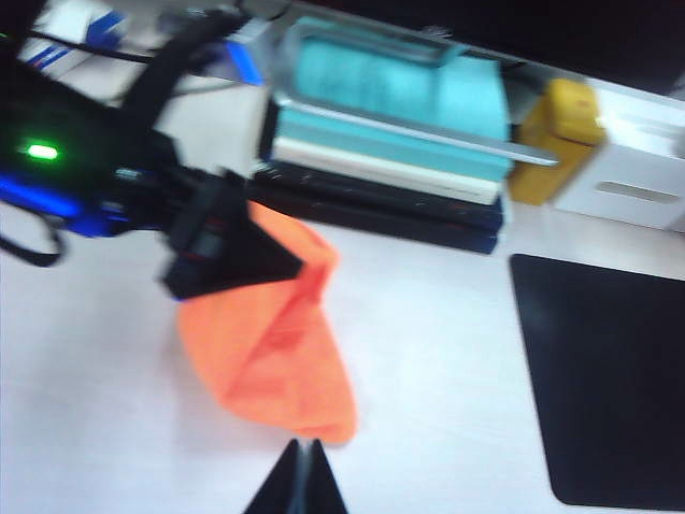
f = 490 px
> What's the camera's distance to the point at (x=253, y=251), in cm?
25.5 cm.
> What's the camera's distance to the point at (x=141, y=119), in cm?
22.9 cm.
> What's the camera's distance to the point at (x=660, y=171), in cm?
58.3 cm.
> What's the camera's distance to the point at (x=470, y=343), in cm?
51.3 cm.
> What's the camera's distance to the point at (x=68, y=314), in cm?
43.3 cm.
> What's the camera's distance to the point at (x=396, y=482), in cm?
41.9 cm.
